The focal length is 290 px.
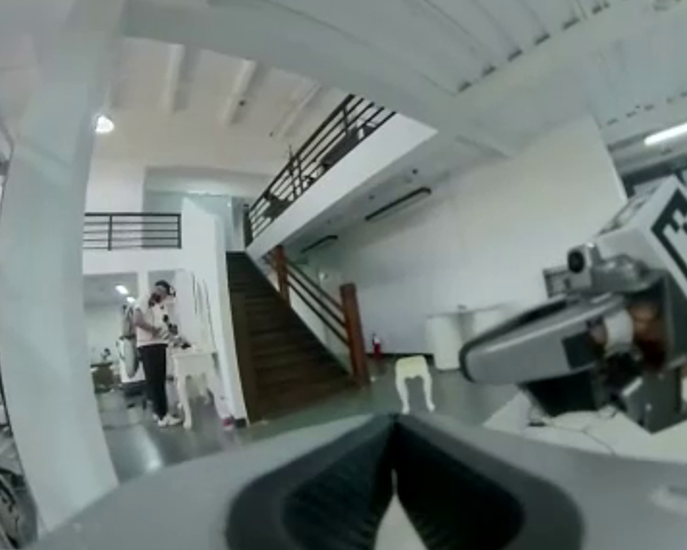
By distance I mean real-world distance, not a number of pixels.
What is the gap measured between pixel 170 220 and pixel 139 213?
0.83 meters

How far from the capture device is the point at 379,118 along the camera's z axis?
372.9 cm

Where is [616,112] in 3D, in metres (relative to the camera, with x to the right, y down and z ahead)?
(3.018, -1.863, 2.161)

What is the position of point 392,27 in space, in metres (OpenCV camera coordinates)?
(0.262, -1.532, 1.450)

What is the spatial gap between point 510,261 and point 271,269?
4.65 metres

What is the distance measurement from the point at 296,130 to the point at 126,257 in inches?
203.90

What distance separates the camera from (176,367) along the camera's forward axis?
2.81 metres

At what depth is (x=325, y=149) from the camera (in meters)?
4.43

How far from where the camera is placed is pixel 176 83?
17.129 feet

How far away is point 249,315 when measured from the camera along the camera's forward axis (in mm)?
4445

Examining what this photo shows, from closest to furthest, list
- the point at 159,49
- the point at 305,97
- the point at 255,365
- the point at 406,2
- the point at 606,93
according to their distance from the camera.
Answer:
1. the point at 406,2
2. the point at 606,93
3. the point at 255,365
4. the point at 159,49
5. the point at 305,97

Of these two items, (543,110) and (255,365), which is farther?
(255,365)

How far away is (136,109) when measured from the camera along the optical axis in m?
5.48

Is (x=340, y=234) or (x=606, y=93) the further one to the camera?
(x=340, y=234)

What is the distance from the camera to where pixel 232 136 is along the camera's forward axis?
7.05 metres

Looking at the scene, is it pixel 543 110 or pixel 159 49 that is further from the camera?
pixel 159 49

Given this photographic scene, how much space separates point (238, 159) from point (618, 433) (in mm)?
8497

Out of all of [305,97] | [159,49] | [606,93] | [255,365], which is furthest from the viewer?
[305,97]

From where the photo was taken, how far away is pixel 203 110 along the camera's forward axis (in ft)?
20.76

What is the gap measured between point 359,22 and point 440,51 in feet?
2.05

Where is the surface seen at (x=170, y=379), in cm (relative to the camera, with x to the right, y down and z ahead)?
(-239.5, 141.9, 364.9)

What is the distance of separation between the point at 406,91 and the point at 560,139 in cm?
201.6

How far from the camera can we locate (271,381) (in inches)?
128.19
